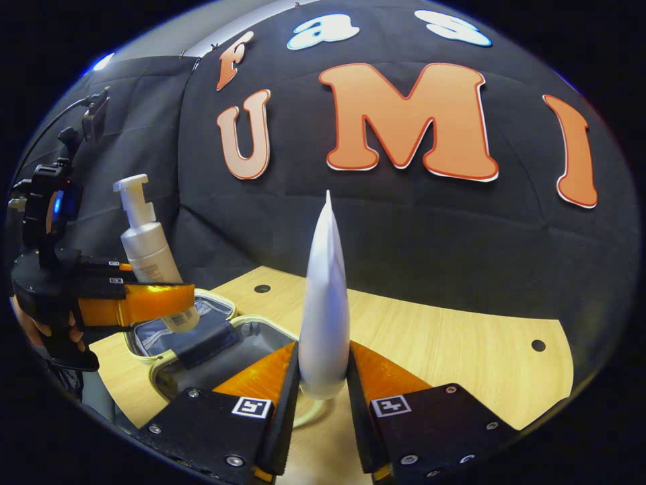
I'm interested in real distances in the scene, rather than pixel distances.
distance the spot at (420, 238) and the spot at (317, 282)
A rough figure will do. 44 centimetres
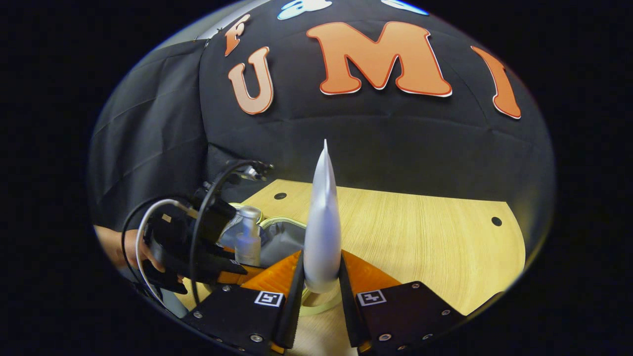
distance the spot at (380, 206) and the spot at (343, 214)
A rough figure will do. 13 centimetres
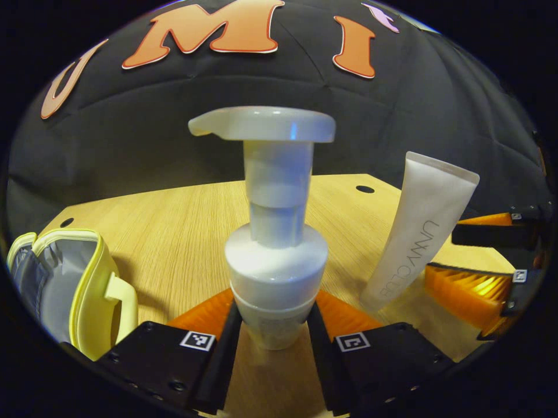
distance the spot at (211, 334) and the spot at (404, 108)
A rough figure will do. 82 centimetres
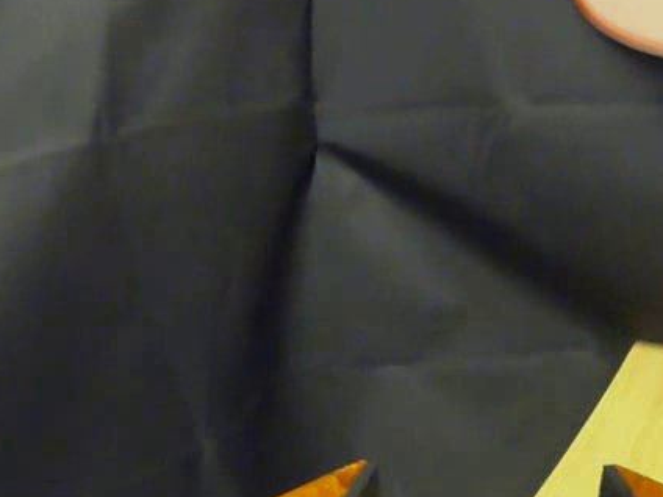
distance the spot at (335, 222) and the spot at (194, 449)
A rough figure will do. 37 centimetres
